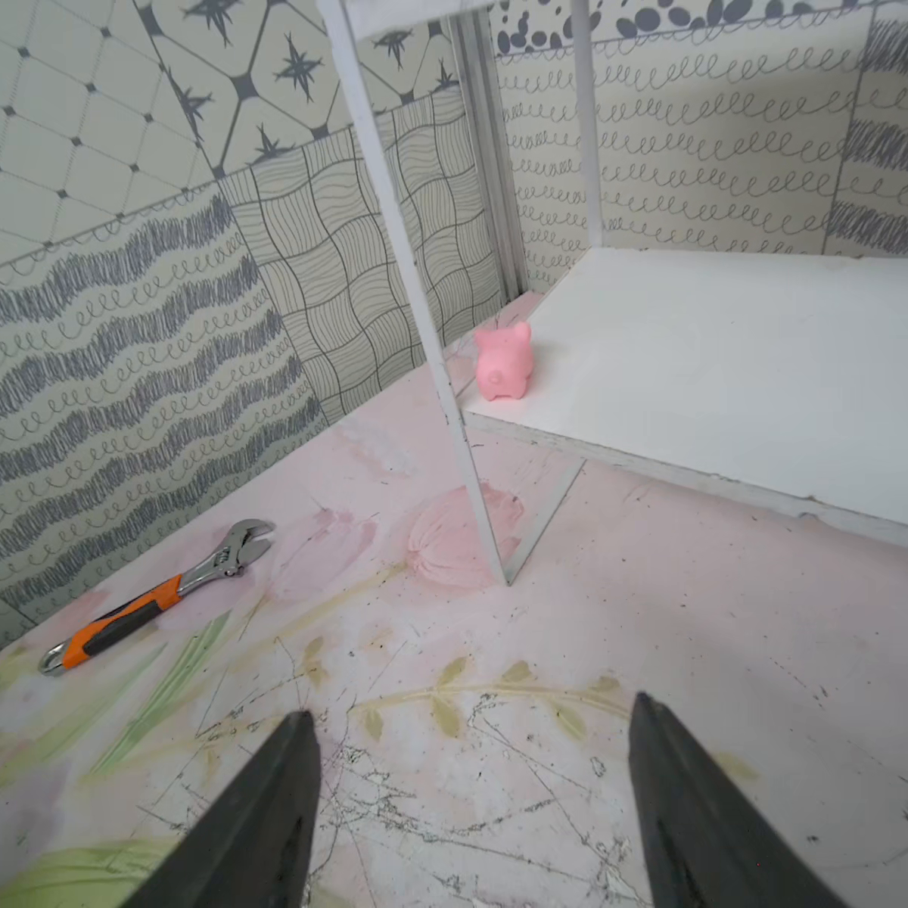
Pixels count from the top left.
Q: Is the pink pig leftward or rightward of the gripper? Tell me briefly.
A: Confirmed: right.
Q: How far does the pink pig lie from the point of view of this shot? Round it. Answer in a sentence.
A: It's roughly 27 cm from the lens.
